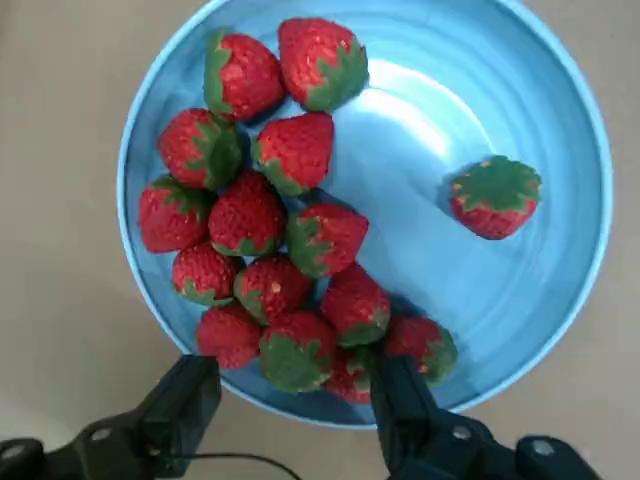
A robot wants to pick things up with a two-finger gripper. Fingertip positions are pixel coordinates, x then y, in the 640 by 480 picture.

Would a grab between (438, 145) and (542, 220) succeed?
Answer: Yes

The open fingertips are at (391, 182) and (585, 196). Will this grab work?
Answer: No

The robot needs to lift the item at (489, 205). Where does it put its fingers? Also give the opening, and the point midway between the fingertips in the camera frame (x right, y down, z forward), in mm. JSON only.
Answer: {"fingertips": [[442, 239], [536, 135]], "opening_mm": 54, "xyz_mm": [67, -22, 158]}

